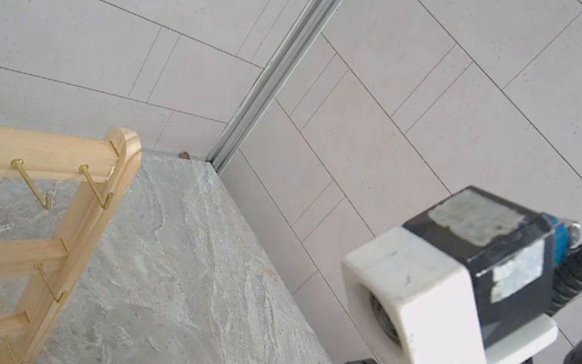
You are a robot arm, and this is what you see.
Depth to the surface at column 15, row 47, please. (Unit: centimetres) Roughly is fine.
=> about 59 cm
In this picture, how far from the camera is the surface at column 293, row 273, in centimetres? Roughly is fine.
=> about 86 cm
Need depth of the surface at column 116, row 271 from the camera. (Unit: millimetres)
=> about 577 mm
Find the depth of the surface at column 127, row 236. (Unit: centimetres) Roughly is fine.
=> about 63 cm
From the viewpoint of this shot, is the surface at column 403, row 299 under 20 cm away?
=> yes
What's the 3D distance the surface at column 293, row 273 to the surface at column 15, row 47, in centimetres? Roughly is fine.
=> about 54 cm
